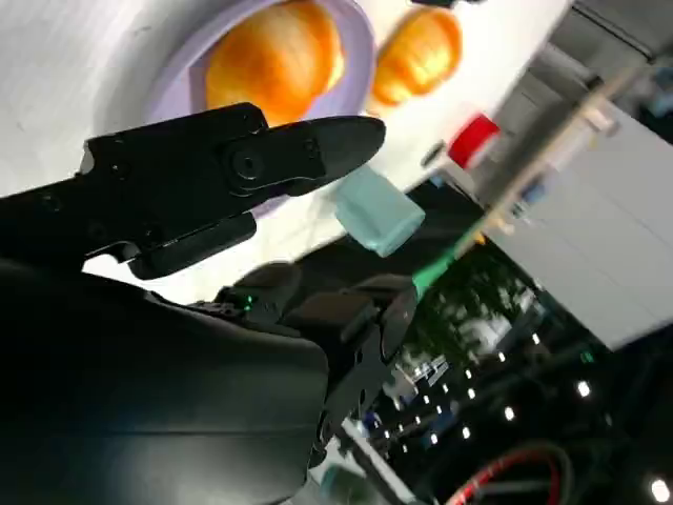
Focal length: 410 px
| the surface at column 488, row 472 camera depth | 13.0 feet |
| depth of the surface at column 186, row 293 | 1.4 feet |
| d(the surface at column 186, row 293, the surface at column 488, row 472) | 14.4 feet |
| the surface at column 475, row 185 or the surface at column 617, row 31 farther away | the surface at column 475, row 185 |
| the surface at column 650, row 112 distance to camera | 5.8 feet |
| the surface at column 437, row 294 depth | 13.2 feet |
| spatial distance the surface at column 528, row 369 to the surface at column 437, row 294 | 3.6 feet |
| depth at the surface at column 528, row 369 | 12.6 feet |
